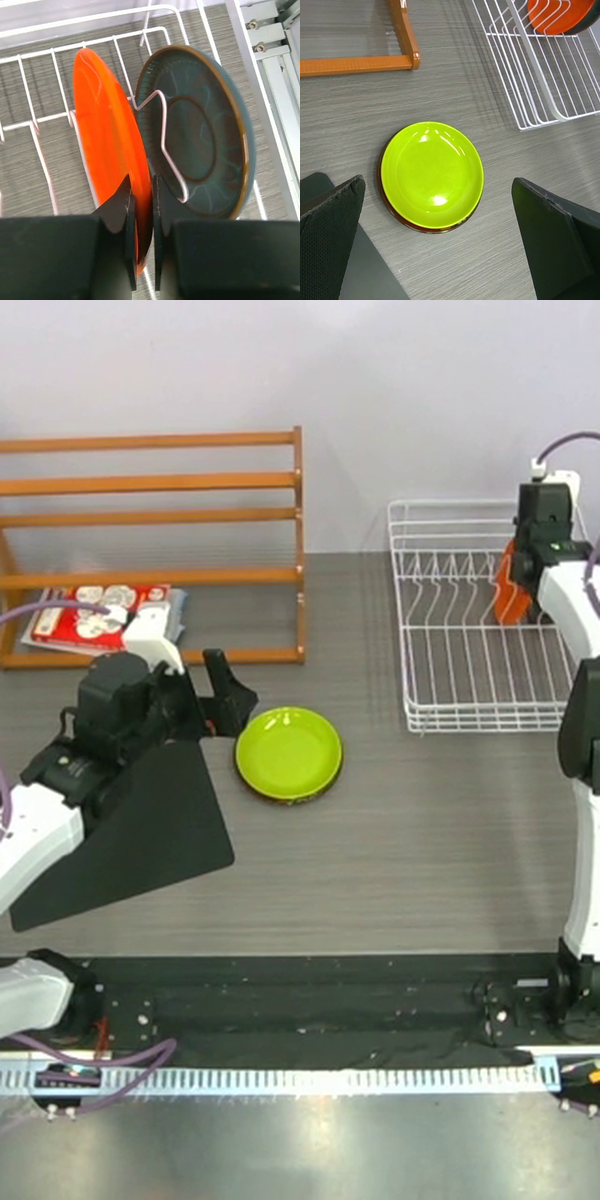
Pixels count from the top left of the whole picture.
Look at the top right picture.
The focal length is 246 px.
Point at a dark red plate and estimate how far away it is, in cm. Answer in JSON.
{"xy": [428, 231], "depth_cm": 31.9}
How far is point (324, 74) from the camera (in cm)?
32.9
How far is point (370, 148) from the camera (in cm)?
34.2
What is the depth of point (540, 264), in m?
0.110
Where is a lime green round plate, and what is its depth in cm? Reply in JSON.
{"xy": [432, 176], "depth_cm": 35.4}
